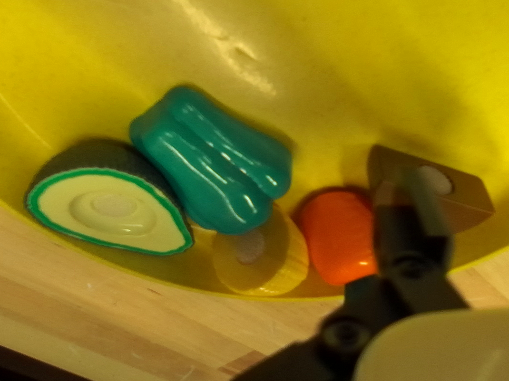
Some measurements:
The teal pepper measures 0.036 m across.
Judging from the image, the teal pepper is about 0.057 m long.
